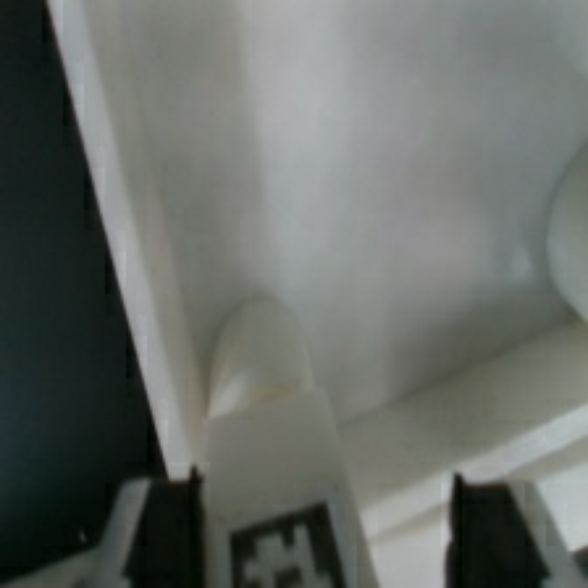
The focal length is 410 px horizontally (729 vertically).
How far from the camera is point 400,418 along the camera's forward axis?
0.14m

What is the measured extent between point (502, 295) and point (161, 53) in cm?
11.7

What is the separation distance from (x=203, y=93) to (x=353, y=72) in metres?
0.04

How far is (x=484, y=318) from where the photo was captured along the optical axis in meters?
0.14

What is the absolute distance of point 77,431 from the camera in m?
0.14

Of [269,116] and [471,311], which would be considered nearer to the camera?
[269,116]

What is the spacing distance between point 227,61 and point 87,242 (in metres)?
0.05

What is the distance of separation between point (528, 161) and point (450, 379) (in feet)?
0.15

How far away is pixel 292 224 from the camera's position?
0.13 m

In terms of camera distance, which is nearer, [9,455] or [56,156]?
[56,156]

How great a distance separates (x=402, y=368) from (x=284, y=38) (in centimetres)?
7.3

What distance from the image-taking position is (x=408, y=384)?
0.475ft

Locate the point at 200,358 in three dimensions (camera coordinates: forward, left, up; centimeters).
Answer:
(13.4, 3.1, -1.3)

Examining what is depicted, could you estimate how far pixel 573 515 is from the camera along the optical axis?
134 mm

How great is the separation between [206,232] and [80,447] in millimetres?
64

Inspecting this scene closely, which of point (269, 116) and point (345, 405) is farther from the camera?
point (345, 405)

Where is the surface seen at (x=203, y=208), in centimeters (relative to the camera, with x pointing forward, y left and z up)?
(12.3, 2.8, 1.4)

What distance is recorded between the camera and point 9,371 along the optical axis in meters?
0.13

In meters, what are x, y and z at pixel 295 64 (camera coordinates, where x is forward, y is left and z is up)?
(0.118, 0.001, 0.036)

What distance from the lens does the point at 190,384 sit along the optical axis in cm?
12.6

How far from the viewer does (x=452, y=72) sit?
12.4 cm
